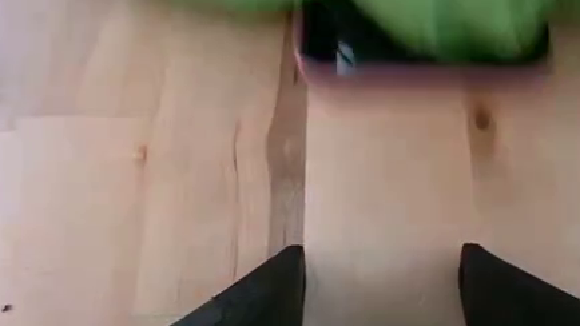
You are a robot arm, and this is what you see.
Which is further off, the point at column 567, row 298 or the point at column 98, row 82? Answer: point at column 98, row 82
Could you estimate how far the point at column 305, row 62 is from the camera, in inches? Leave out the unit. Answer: 5.5
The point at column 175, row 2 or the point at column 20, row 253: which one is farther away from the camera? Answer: point at column 175, row 2
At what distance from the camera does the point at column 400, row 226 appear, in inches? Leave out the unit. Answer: 4.6
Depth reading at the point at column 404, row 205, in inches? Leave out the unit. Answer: 4.7
